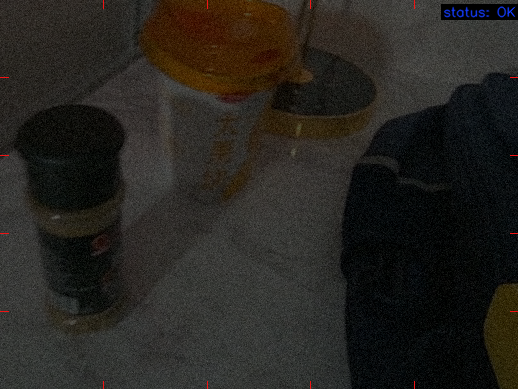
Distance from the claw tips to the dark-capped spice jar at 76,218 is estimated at 116 millimeters.
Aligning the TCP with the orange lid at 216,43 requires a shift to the left.
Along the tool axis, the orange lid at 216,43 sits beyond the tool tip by 199 millimeters.
